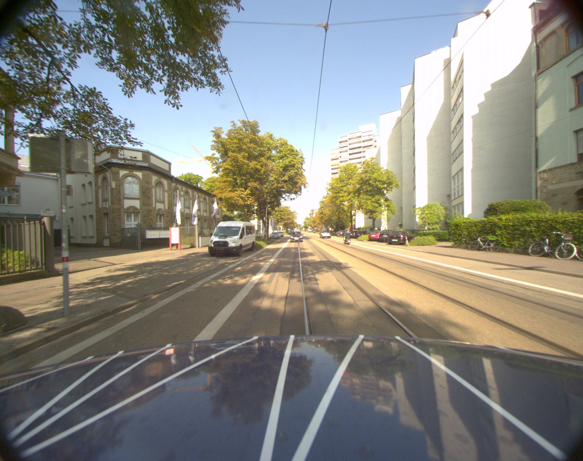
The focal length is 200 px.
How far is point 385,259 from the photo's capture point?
1078cm

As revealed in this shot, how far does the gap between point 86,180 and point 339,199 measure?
40680 mm

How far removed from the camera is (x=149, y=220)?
2025 cm

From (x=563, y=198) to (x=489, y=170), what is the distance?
27.3 feet

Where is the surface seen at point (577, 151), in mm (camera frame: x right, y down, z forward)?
(17674, -5045, 12693)

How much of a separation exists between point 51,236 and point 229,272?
249 inches

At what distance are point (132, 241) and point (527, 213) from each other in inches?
1073

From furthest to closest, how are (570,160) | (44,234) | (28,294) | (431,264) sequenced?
(570,160)
(431,264)
(44,234)
(28,294)

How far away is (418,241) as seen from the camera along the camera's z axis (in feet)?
59.6

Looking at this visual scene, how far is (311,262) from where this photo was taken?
1030 centimetres

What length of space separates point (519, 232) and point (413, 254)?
192 inches

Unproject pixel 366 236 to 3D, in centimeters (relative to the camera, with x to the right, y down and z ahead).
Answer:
(1050, 49, 2925)

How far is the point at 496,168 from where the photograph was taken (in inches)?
789

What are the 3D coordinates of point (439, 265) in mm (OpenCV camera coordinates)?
(6464, 1436, 9025)

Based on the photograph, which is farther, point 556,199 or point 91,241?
point 91,241

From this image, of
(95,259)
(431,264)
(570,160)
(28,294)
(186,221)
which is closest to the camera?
(28,294)

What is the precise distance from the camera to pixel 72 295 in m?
5.61

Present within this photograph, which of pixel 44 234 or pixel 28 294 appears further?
pixel 44 234

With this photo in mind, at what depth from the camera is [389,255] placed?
12.3 meters

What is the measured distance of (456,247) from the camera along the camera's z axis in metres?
14.4

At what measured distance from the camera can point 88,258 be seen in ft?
40.2

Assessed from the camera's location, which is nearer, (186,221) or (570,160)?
(570,160)

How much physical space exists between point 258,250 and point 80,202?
867 inches
